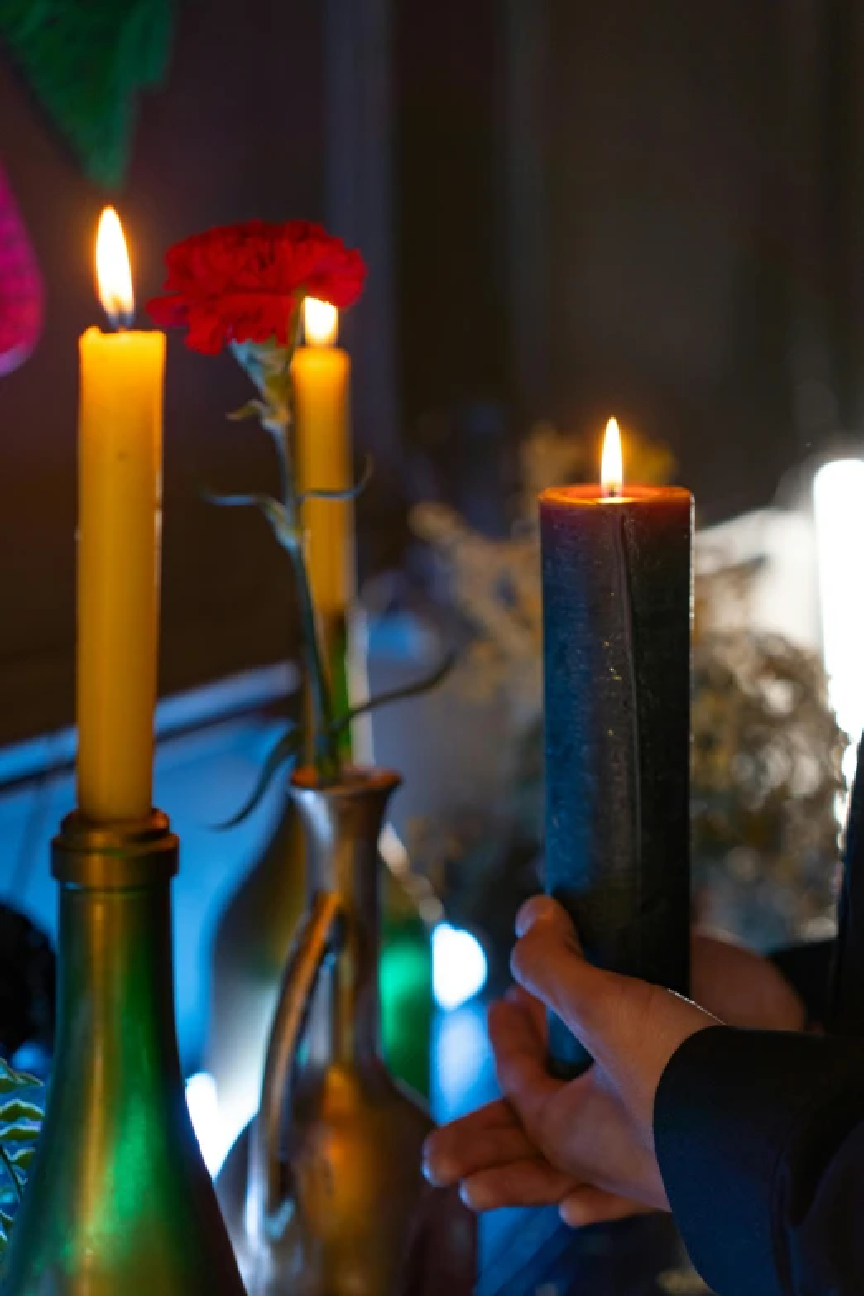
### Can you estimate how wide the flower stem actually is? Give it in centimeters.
Around 0.6 cm, I'd say.

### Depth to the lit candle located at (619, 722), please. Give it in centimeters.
Depth: 70.1 cm.

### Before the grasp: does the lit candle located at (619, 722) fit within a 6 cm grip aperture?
yes

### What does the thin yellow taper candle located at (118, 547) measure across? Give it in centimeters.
About 2.3 cm, judging by the image.

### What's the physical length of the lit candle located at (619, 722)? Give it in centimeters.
around 19.3 cm

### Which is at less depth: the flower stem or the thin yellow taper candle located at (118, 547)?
That would be the thin yellow taper candle.

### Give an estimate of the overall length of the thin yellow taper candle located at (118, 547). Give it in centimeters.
It measures roughly 17.2 cm.

